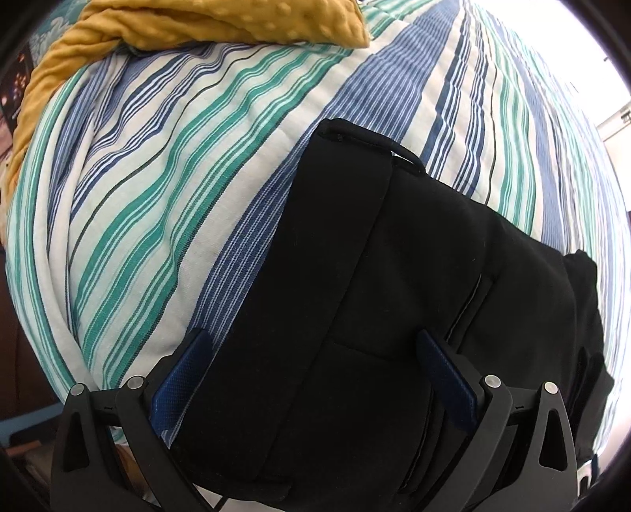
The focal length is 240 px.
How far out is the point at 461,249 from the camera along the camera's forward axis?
4.83 inches

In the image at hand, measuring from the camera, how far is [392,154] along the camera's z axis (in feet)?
0.43
